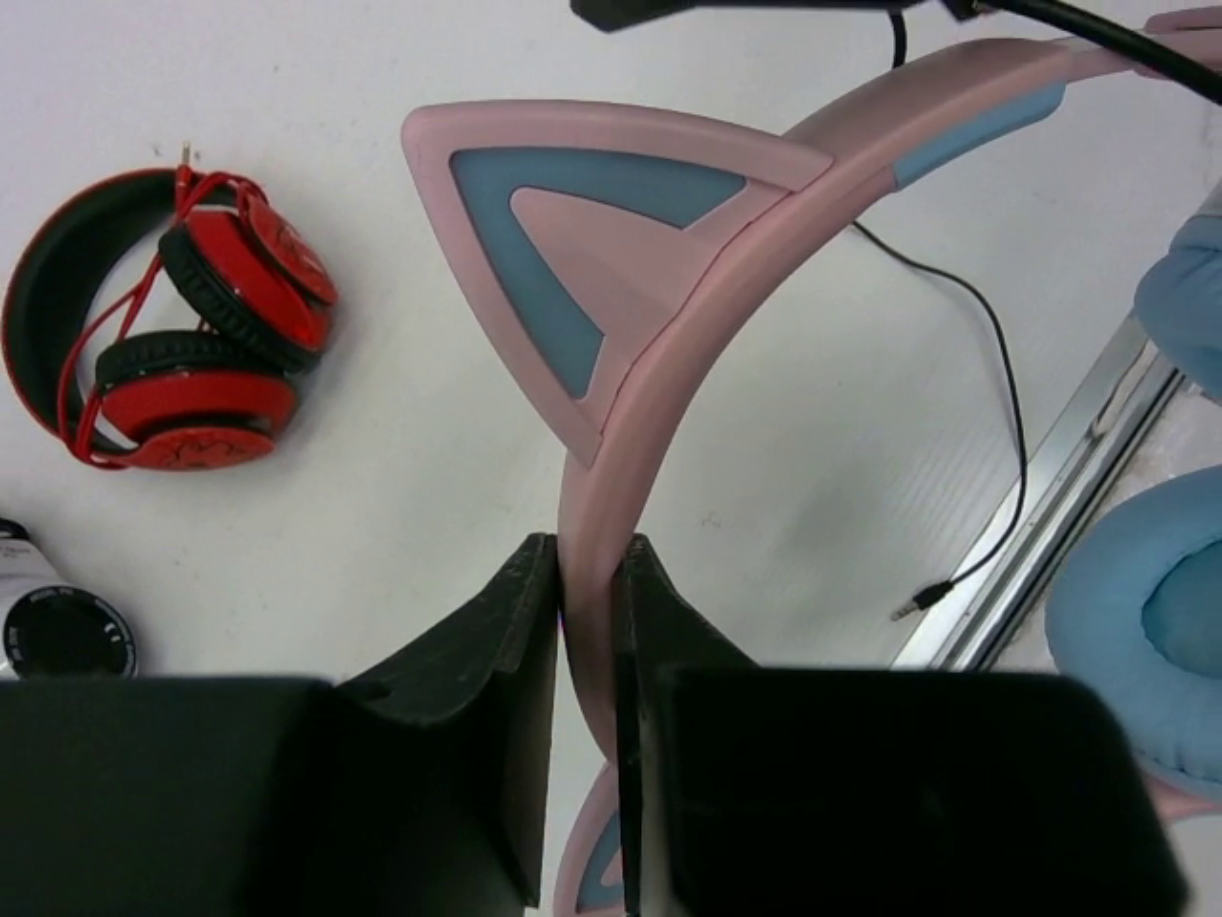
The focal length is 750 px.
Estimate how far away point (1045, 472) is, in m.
0.373
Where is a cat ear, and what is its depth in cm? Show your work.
Pixel: (583, 214)
Edge pixels: (452, 106), (689, 296)
Apparent size = sqrt((689 - 452)**2 + (296 - 106)**2) = 304 px
Physical size ~ 4.1 cm
Depth = focal length * physical size / apparent size = 750 * 4.1 / 304 = 10.1 cm
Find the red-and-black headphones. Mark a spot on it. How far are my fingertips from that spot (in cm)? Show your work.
Where the fingertips would meet: pixel (586, 550), depth ~ 14.9 cm
Red-and-black headphones: pixel (201, 400), depth ~ 34.4 cm
Forward = object depth - fingertip depth = 34.4 - 14.9 = 19.5 cm
Right of the fingertips ~ -18.7 cm
Down from the fingertips ~ -4.8 cm
Distance = sqrt(forward**2 + right**2 + down**2) = sqrt(19.5**2 + (-18.7)**2 + (-4.8)**2) = 27.4 cm
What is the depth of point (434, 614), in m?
0.398
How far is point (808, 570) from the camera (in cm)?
38.0
